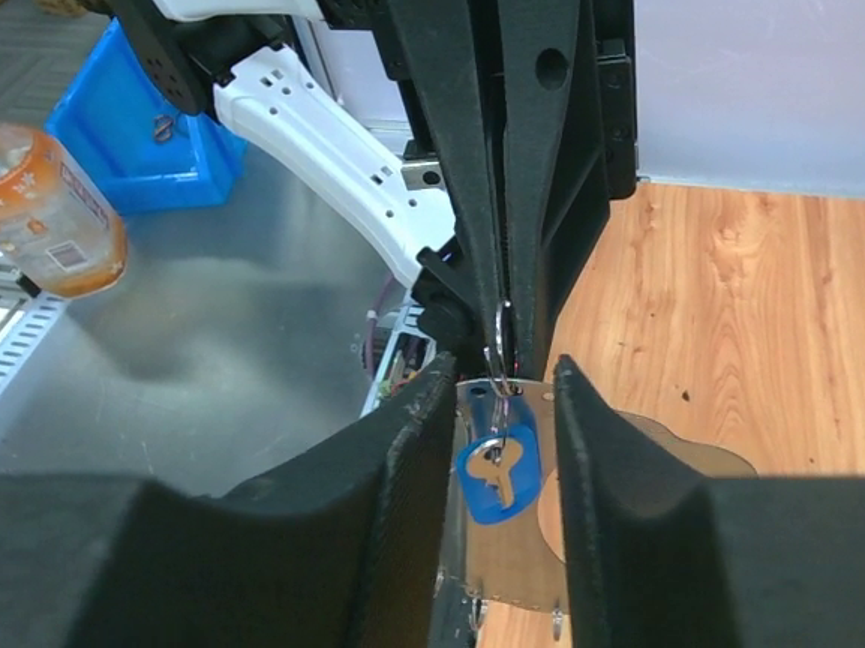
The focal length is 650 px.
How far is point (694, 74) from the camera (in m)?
0.657
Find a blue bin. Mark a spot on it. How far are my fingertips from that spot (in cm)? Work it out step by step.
Where the fingertips would meet: pixel (503, 369), depth ≈ 14.9 cm
Blue bin: pixel (149, 186), depth ≈ 67.2 cm
Forward = object depth - fingertip depth = 67.2 - 14.9 = 52.3 cm
Right of the fingertips ≈ -39.3 cm
Down from the fingertips ≈ -12.2 cm
Straight-line distance = sqrt(forward^2 + right^2 + down^2) = sqrt(52.3^2 + (-39.3)^2 + (-12.2)^2) = 66.5 cm
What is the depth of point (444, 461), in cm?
12.1
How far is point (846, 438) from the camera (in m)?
0.503
